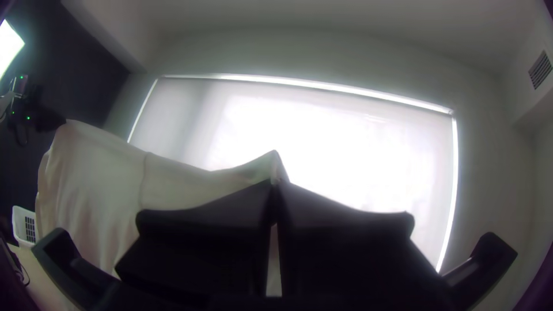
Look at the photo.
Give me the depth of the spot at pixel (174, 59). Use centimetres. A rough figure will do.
About 115 centimetres.
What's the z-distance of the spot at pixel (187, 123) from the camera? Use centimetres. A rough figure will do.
It's 93 centimetres away.
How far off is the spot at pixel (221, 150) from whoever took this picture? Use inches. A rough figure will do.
34 inches, roughly.
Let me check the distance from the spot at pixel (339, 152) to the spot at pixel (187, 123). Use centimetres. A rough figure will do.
Roughly 74 centimetres.
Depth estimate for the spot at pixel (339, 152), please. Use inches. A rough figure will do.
Maybe 31 inches.
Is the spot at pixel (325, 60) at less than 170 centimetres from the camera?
yes
